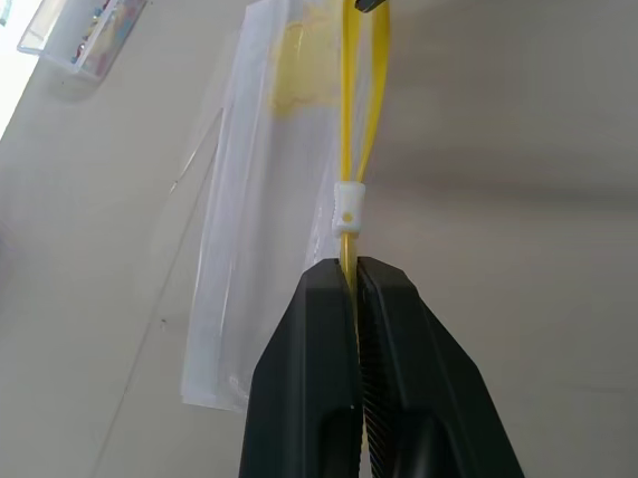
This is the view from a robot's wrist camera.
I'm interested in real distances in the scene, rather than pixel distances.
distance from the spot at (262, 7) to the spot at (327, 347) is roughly 21 centimetres
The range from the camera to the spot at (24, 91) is 44 centimetres.
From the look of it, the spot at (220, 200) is 20 centimetres from the camera.
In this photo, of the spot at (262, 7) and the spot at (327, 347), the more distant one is the spot at (262, 7).
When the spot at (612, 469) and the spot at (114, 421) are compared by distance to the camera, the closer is the spot at (612, 469).
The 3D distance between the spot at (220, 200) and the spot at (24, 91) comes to 38 centimetres.
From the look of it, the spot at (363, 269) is 9 centimetres from the camera.
